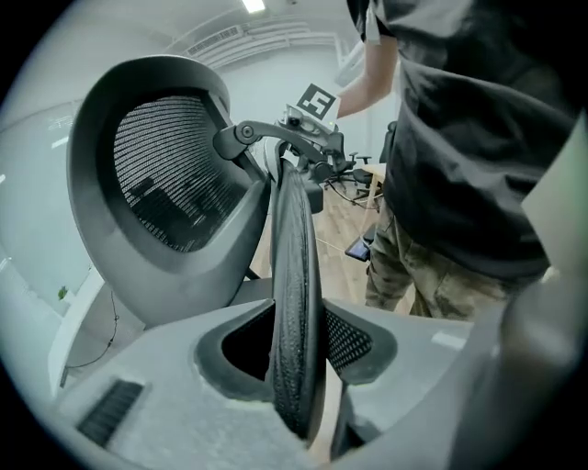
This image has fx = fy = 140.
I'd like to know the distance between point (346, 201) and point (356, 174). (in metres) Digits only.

0.43

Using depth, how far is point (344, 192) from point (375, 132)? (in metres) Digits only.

1.20

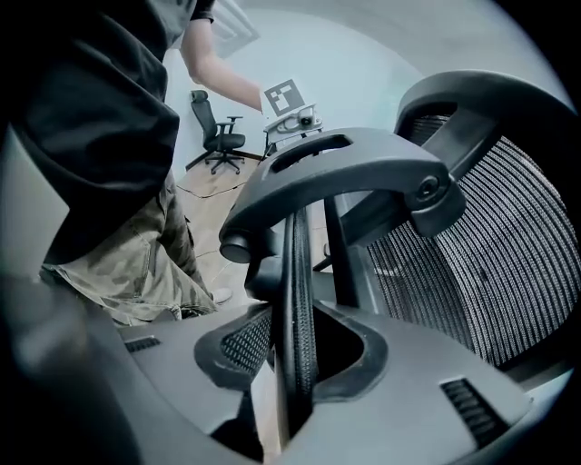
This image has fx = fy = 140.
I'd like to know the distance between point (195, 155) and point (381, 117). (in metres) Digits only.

2.89

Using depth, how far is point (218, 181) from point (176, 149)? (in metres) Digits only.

0.72

